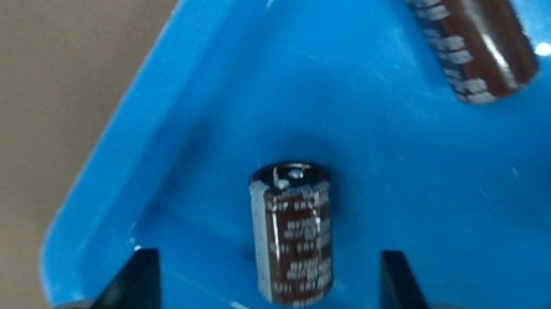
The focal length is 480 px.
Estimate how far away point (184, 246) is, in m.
0.20
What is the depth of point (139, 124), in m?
0.15
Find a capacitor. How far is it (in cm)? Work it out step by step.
Pixel: (293, 232)
Opposite edges: (289, 161), (293, 307)
Apparent size = sqrt((293 - 289)**2 + (307 - 161)**2) = 146 px
Actual size ~ 5.3 cm
Distance = focal length * actual size / apparent size = 480 * 5.3 / 146 = 17.4 cm
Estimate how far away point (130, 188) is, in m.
0.16
